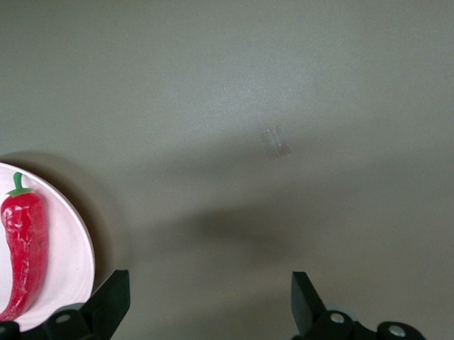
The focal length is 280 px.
How far forward along the gripper's axis does the chili pepper sit relative to the gripper's fingertips? Roughly is fine. It may not be in the frame, in which case answer "absent".
Approximately 4 inches
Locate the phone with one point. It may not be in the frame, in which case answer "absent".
absent
